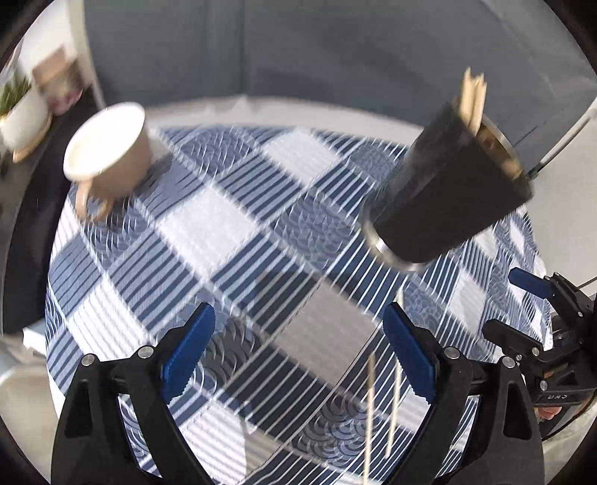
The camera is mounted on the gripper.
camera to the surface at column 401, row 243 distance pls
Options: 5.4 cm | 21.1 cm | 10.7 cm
21.1 cm
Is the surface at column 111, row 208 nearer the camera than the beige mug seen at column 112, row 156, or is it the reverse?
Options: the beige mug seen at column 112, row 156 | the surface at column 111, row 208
the beige mug seen at column 112, row 156
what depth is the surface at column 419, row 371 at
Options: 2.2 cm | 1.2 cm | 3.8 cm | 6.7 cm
6.7 cm
